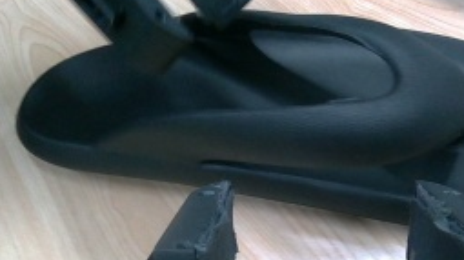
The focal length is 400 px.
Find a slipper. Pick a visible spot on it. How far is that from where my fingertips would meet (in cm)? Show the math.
Where the fingertips would meet: pixel (321, 213), depth: about 11.2 cm
Slipper: pixel (321, 108), depth: about 13.8 cm
Forward = object depth - fingertip depth = 13.8 - 11.2 = 2.6 cm
Right of the fingertips: about 0.2 cm
Down from the fingertips: about -3.5 cm
Distance = sqrt(forward^2 + right^2 + down^2) = sqrt(2.6^2 + 0.2^2 + (-3.5)^2) = 4.4 cm
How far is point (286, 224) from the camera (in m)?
0.184
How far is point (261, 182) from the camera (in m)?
0.179
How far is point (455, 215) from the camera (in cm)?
8.2
